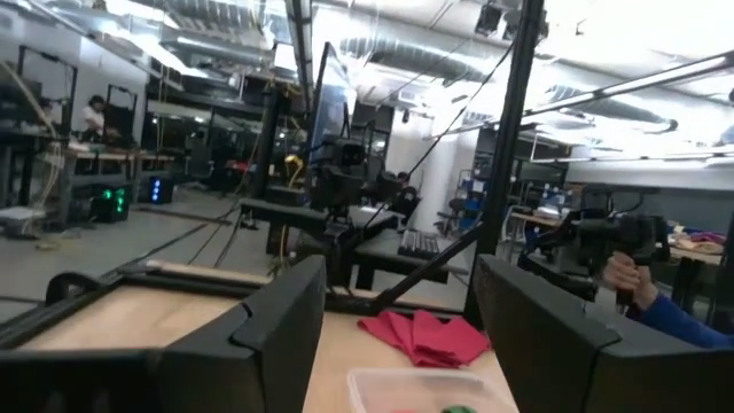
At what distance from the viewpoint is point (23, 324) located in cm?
49.3

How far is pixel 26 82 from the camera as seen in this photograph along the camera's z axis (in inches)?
142.69

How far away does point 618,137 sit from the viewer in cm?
477.7

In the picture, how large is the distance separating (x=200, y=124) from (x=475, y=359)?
5.27 meters

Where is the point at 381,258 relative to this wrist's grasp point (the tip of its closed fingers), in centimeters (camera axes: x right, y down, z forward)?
(2.5, 13.3, 105.4)

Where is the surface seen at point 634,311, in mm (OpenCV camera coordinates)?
(478, 183, 663)

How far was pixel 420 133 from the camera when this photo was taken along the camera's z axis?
4.96 metres

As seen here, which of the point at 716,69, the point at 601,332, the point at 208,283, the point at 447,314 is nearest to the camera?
the point at 601,332

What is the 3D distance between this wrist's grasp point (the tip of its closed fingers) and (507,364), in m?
0.04

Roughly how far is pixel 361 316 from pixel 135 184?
15.690 feet

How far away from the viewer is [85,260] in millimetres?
2816

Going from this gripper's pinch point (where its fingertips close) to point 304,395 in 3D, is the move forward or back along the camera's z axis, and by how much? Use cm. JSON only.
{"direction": "back", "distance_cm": 2.4}

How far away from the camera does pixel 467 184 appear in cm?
487.0

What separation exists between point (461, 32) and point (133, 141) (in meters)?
4.16

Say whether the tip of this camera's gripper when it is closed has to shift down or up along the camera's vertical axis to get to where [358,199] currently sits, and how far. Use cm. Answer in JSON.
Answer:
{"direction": "up", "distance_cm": 3.9}

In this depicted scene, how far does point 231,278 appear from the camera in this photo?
2.639 ft

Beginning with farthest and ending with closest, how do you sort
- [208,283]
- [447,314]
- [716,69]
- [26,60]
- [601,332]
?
[26,60]
[716,69]
[447,314]
[208,283]
[601,332]

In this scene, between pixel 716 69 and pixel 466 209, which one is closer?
pixel 716 69

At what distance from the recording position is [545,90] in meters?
4.25

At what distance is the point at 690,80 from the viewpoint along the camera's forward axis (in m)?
3.59

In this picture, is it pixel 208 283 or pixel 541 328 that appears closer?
pixel 541 328

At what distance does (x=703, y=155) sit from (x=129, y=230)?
6462mm

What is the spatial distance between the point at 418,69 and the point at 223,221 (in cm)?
300.1

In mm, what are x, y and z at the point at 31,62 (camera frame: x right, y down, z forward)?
(-3378, -1474, 3672)

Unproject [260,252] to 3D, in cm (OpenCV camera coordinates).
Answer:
(-113.1, 44.4, 384.9)

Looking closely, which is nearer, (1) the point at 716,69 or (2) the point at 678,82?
(1) the point at 716,69

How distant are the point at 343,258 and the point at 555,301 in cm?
107.4
